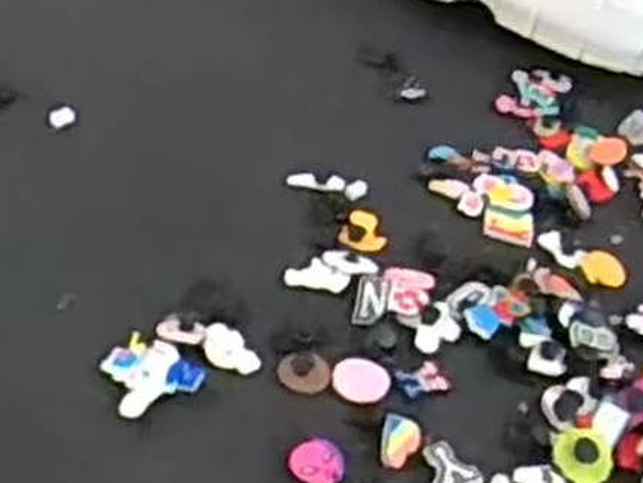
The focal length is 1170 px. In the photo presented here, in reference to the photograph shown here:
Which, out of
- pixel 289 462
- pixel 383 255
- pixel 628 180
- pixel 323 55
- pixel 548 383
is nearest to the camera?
pixel 289 462

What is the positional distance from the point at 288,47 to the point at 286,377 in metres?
0.31

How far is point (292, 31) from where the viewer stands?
2.651ft

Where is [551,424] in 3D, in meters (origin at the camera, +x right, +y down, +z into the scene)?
(0.107, 0.085, 0.544)

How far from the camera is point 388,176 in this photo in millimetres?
686

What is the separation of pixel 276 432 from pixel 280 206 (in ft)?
0.53

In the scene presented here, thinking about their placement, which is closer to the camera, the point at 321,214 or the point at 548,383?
the point at 548,383

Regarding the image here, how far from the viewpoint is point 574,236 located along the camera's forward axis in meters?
0.67

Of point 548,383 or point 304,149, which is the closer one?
point 548,383

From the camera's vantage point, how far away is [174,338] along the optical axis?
1.815ft

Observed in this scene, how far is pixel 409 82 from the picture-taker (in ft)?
2.51

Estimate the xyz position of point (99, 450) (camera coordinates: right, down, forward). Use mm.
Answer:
(-93, 87, 497)

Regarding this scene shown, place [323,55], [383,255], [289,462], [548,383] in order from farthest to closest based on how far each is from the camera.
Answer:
[323,55]
[383,255]
[548,383]
[289,462]

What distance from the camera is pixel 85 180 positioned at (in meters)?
0.63

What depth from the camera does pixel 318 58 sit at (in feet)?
2.57

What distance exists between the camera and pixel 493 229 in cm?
66.3

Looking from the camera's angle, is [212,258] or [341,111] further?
[341,111]

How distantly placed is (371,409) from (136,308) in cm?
12.4

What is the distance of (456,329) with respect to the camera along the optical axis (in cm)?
58.4

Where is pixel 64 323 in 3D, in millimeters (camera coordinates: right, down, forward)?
(-120, 38, 555)

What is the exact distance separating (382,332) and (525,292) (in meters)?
0.09

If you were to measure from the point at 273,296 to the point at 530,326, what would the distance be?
0.429ft

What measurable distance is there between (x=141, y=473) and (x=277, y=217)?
189 millimetres
